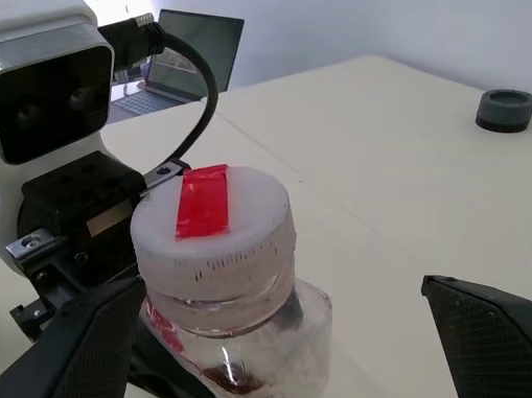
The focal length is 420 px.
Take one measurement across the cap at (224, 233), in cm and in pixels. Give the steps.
Real span ~ 3.8 cm
Endpoints: (135, 251), (292, 221)
Span in the image = sqrt((292 - 135)**2 + (251 - 221)**2) = 160 px
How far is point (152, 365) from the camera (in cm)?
12.5
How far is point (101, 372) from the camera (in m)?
0.074
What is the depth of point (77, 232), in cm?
15.1
